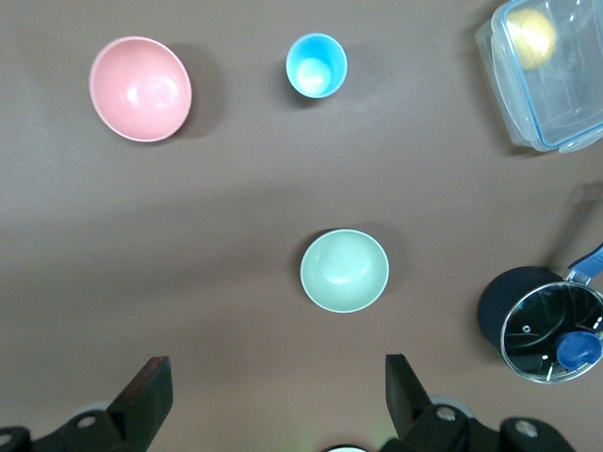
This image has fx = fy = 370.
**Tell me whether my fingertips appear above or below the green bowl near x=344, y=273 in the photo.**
below

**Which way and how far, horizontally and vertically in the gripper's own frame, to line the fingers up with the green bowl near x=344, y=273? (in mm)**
right by 82mm, down by 68mm

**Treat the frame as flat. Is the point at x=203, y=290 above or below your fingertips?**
above

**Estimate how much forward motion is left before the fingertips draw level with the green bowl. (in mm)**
approx. 437mm

